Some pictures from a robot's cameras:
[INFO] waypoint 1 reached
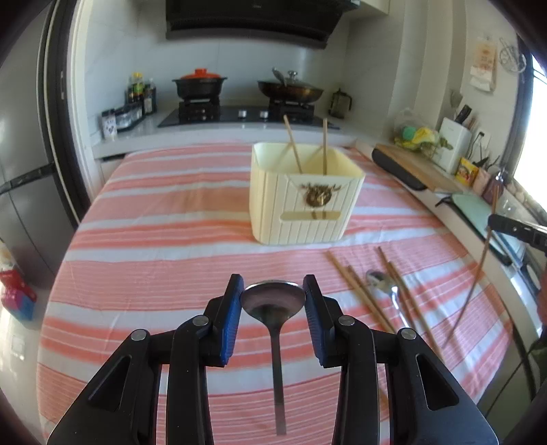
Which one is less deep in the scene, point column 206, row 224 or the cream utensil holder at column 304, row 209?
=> The cream utensil holder at column 304, row 209 is nearer.
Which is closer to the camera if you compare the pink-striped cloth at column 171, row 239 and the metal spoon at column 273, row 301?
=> Closer: the metal spoon
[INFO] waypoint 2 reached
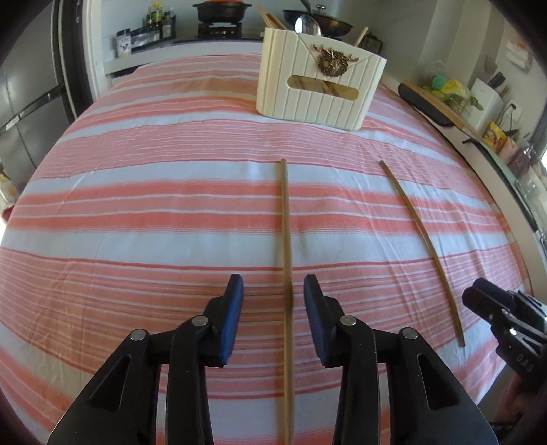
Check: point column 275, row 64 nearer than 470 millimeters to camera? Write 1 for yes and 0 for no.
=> 1
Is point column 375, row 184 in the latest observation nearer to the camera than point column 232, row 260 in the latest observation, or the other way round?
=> Point column 232, row 260 in the latest observation, by the look of it.
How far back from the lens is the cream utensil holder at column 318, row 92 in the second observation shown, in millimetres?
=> 222 millimeters or so.
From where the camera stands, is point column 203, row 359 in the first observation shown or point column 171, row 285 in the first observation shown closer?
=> It looks like point column 203, row 359 in the first observation shown is nearer.
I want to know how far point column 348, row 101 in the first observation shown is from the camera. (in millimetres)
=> Its depth is about 1027 millimeters.
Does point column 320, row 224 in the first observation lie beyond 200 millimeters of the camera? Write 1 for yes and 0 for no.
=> 1
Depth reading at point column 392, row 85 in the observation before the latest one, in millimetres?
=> I'd estimate 710 millimeters.
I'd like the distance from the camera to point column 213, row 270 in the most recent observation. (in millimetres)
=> Somewhere near 129 millimeters.
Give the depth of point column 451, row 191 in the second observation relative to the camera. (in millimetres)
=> Its depth is about 235 millimeters.
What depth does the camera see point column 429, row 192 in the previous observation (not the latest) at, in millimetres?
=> The depth is 464 millimeters.
